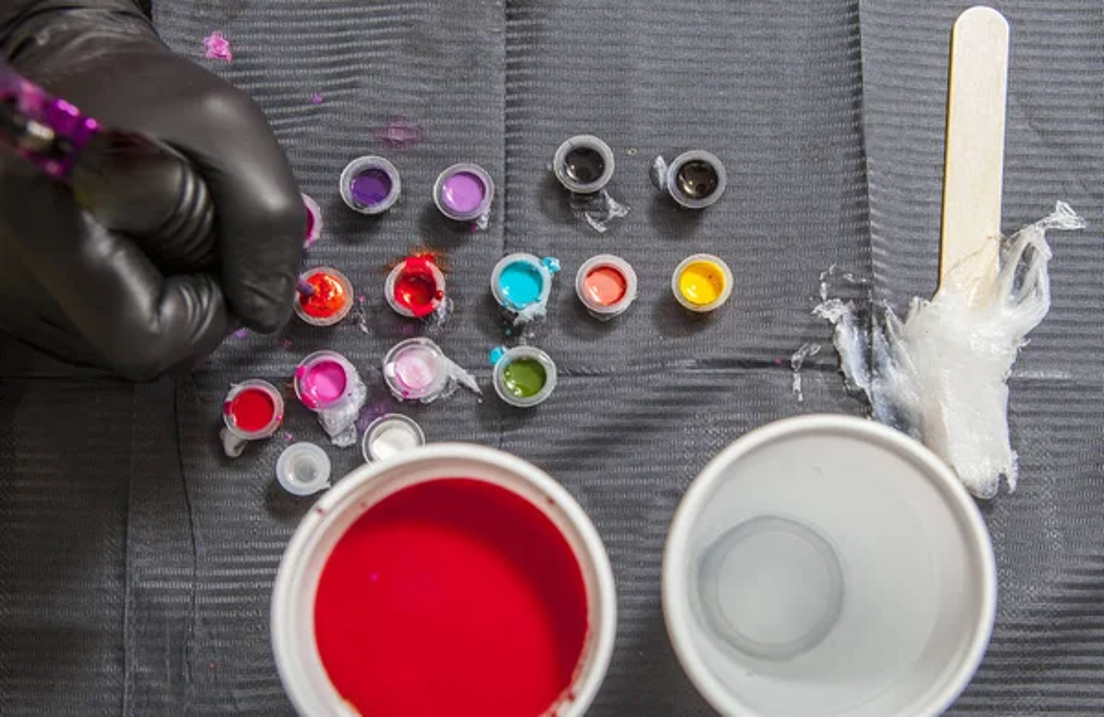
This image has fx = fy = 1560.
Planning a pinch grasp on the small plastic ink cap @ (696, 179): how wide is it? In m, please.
0.014m
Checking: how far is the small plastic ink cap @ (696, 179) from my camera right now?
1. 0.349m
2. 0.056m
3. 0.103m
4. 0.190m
1
